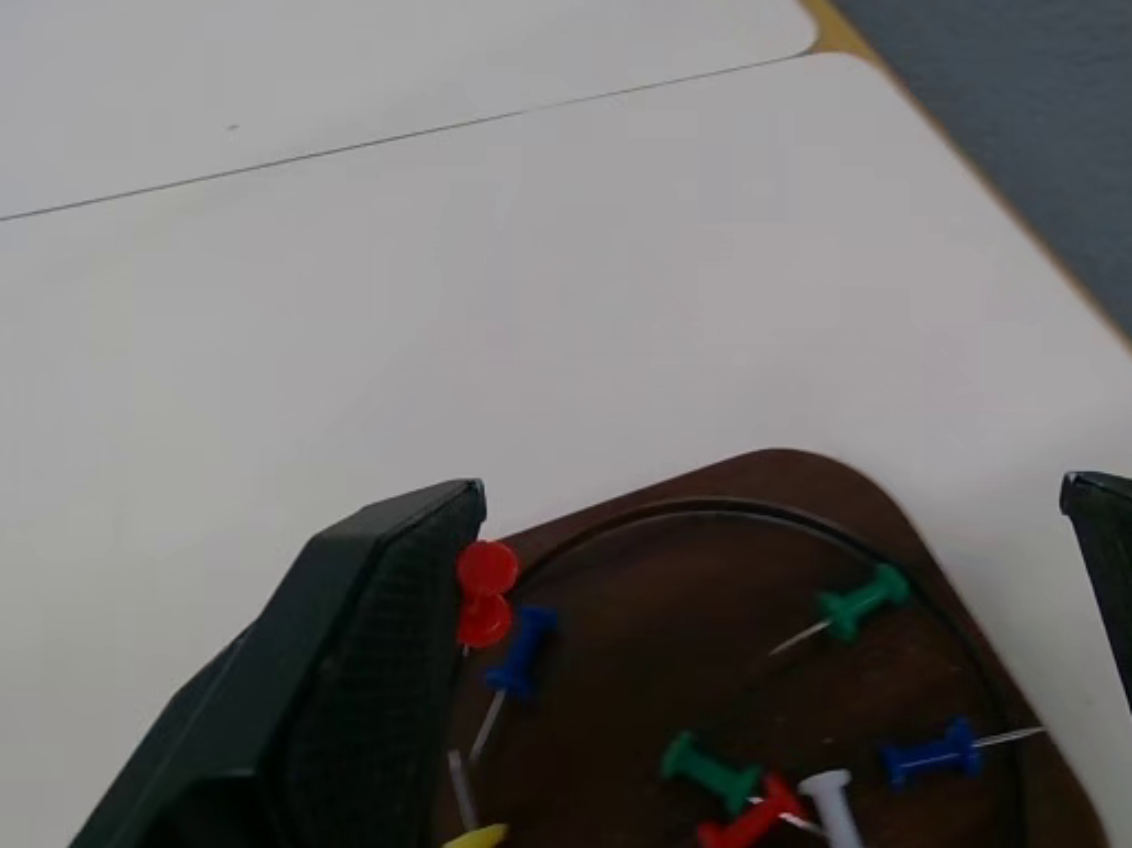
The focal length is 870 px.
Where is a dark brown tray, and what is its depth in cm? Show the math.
Position in the image: (963, 822)
Opposite edges: (509, 703), (1025, 703)
Size in the image = 1025 - 509 = 516 px
Real size ≈ 11.9 cm
Depth = focal length · real size / size in the image = 870 · 11.9 / 516 = 20.1 cm
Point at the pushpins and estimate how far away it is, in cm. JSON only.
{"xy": [743, 800], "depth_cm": 18.5}
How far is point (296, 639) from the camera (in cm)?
6.4
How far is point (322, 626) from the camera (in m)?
0.07
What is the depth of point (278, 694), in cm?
6.0
